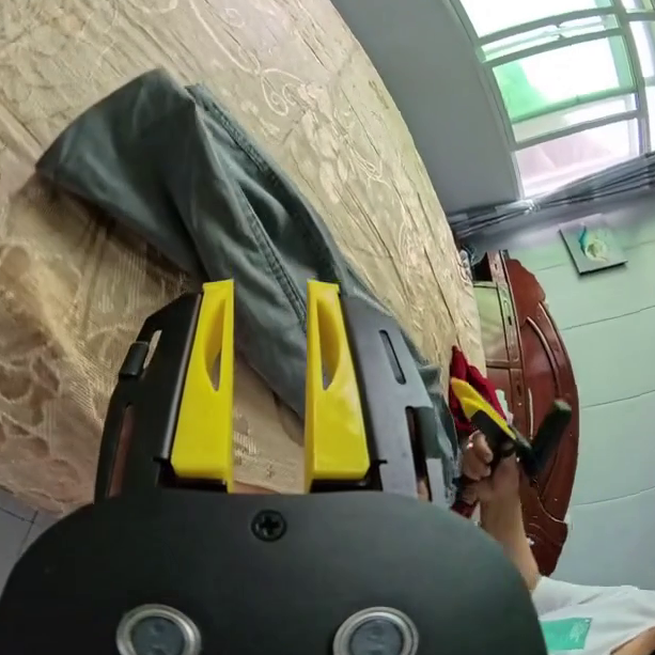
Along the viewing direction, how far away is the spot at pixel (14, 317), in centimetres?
10.6 cm
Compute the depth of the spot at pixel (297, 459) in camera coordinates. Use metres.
0.296 m
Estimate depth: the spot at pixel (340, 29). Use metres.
0.872 m
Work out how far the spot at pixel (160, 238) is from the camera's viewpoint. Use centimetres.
18.0 cm
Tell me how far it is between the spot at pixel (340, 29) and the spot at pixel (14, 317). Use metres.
1.469 m
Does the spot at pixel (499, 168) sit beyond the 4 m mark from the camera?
no
